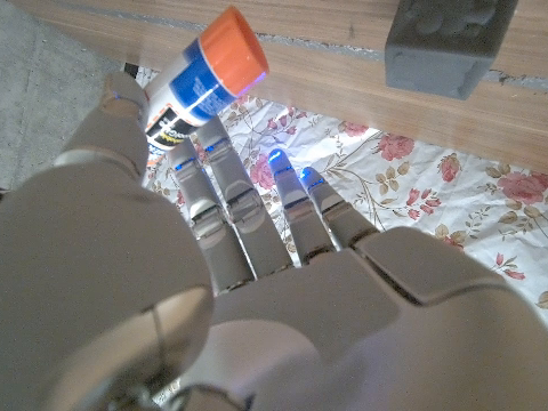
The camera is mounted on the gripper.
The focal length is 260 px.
How far back from the lens is the grey block at 448,42? Answer in cm. Format: JSON
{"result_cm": 14.0}
Point 380,21 from the grey block at 448,42, distance? Answer in cm. Format: JSON
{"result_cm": 9.9}
Would you say point 258,109 sits under 27 centimeters away from the camera? Format: JSON
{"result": false}
How far from the camera would you say point 438,27 is? Answer in cm. Format: JSON
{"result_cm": 14.2}
Taking 40 centimeters as the threshold, is point 380,21 beyond it from the camera? Format: JSON
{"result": false}
does point 88,40 exceed 39 centimeters in distance from the camera
Format: JSON
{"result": true}
between point 309,80 and point 530,61 which is further from camera
Format: JSON
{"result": "point 309,80"}
